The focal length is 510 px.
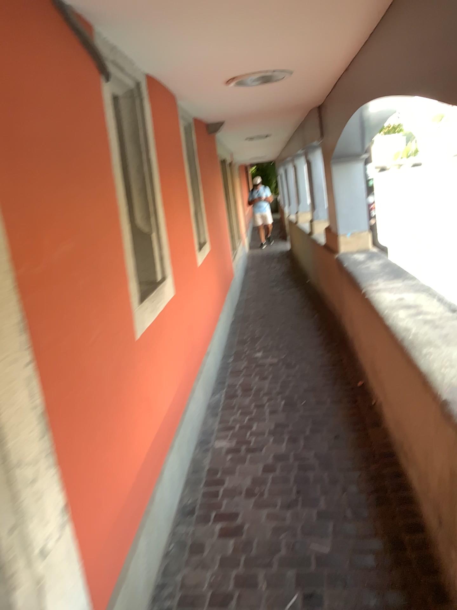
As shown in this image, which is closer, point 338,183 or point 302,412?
point 302,412

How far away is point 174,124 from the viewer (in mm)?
3250

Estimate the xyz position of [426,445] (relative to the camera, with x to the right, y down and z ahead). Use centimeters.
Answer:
(71, 51, 183)

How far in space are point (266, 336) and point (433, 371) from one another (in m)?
2.95

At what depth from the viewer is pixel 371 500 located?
224cm

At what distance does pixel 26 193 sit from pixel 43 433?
0.60 metres

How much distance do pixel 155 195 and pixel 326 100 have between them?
5.77ft

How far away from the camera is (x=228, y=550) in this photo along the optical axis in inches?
80.2

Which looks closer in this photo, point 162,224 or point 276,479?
point 276,479

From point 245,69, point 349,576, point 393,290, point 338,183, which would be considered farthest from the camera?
point 338,183

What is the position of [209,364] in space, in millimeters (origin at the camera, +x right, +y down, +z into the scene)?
(-153, 469, 3898)

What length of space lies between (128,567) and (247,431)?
4.55 ft

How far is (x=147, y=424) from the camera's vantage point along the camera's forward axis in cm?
215

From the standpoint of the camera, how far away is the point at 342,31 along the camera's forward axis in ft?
6.98

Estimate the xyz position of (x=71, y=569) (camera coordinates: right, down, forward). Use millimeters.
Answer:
(-414, 697, 1336)

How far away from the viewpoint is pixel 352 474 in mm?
2453

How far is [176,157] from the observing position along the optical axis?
3285mm

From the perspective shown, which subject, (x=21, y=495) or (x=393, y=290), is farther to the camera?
(x=393, y=290)

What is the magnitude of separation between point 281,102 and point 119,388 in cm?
284

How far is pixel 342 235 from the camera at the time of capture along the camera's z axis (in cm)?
494

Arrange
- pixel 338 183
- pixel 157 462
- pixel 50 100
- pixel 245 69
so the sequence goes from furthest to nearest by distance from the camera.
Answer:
pixel 338 183
pixel 245 69
pixel 157 462
pixel 50 100

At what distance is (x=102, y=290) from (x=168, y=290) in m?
1.07

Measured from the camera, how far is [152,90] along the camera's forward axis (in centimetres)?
276
